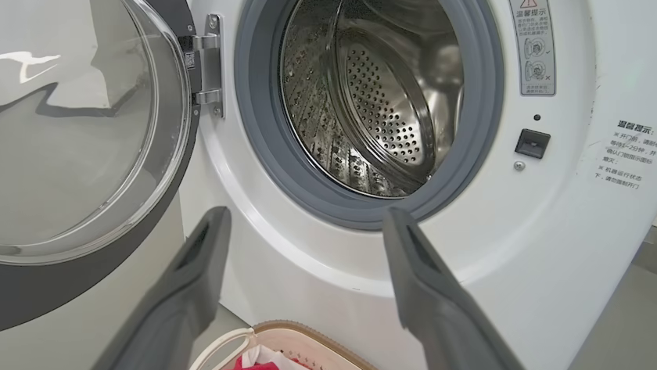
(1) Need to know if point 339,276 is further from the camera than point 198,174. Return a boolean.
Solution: False
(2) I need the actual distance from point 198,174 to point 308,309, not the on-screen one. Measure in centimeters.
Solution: Roughly 26.4 cm.
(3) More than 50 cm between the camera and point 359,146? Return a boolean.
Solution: True
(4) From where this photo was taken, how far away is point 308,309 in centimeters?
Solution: Roughly 54.7 cm.
